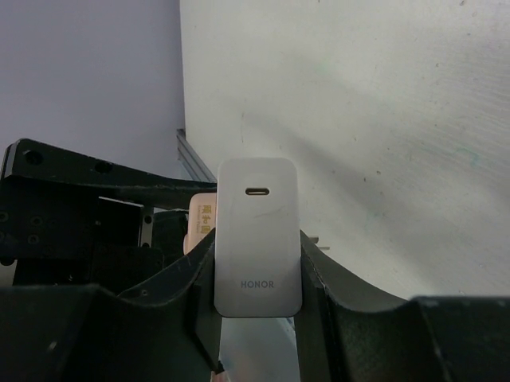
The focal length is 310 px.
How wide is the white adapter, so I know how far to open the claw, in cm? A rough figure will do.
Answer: 3 centimeters
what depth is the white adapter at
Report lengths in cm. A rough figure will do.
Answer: 11 centimeters
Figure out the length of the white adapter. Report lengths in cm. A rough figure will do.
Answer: 6 centimeters
